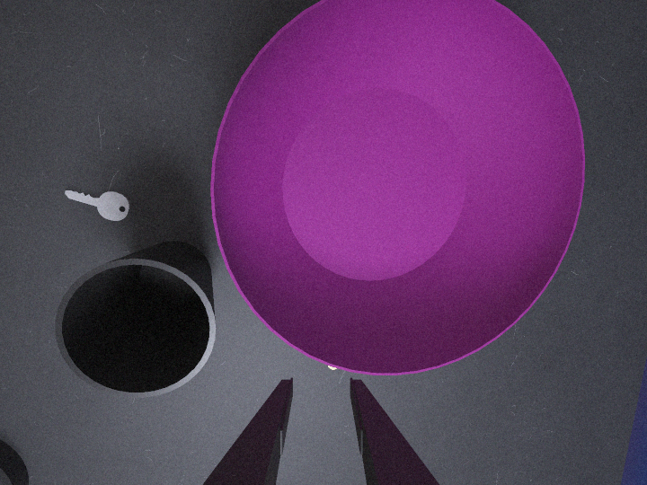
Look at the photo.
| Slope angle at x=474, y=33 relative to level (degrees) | 63 |
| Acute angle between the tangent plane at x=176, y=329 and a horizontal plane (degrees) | 83 |
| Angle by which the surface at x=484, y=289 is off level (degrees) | 57 |
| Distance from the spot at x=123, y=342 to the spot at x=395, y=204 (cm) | 20.5 |
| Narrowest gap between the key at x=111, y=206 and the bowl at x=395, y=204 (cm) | 8.1 |
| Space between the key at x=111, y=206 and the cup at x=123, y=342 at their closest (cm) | 2.6 |
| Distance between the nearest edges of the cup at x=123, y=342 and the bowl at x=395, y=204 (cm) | 1.4 |
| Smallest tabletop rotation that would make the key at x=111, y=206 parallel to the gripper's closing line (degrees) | 19 |
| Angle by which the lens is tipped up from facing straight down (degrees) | 16 |
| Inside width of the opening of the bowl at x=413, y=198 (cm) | 22.6 |
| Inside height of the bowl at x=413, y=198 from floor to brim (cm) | 6.5 |
